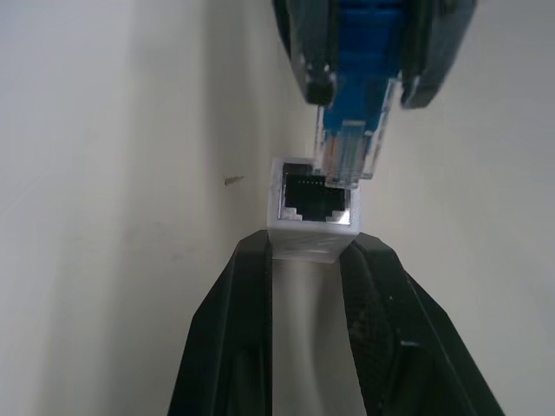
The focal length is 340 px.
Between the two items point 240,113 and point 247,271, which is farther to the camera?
point 240,113

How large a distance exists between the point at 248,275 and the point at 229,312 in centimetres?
1.1

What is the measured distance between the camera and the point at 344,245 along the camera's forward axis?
8.8 centimetres

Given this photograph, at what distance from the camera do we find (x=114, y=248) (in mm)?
109

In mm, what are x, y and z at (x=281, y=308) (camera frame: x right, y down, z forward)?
(1, 29, 100)

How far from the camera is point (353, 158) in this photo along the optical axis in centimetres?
6.7

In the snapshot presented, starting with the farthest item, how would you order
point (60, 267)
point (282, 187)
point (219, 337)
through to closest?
point (60, 267) → point (282, 187) → point (219, 337)

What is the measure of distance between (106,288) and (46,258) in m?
0.023

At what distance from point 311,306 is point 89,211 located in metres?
0.079

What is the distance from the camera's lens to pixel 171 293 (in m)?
0.103

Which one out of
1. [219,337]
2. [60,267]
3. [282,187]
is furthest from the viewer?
[60,267]

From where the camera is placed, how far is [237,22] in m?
0.150

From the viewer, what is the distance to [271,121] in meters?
0.129

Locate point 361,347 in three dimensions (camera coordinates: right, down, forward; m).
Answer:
(0.018, 0.030, 0.074)

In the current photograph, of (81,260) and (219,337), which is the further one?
(81,260)

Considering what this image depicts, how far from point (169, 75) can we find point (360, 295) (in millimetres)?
115

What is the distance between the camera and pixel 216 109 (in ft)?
0.430

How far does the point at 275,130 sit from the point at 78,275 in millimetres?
82

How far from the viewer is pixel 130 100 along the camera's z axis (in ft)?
0.435

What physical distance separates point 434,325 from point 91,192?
0.111m

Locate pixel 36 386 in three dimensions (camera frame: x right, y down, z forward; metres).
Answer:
(-0.067, 0.050, 0.094)

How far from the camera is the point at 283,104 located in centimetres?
13.2

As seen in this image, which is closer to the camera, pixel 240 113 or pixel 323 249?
pixel 323 249
